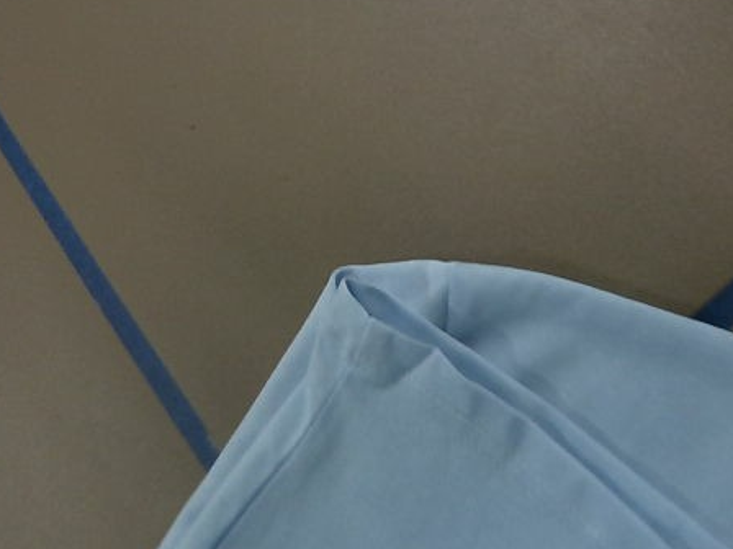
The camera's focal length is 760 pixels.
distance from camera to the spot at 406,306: 25.8 cm
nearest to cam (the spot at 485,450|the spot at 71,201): the spot at 485,450
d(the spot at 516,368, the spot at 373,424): 5.4 cm
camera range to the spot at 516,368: 23.7 cm
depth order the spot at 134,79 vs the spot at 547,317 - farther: the spot at 134,79
